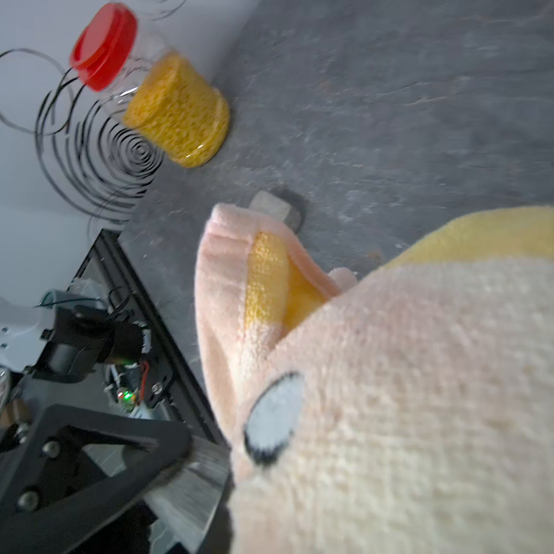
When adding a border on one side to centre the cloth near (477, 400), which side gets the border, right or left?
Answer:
right
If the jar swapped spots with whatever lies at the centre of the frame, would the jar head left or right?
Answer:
right
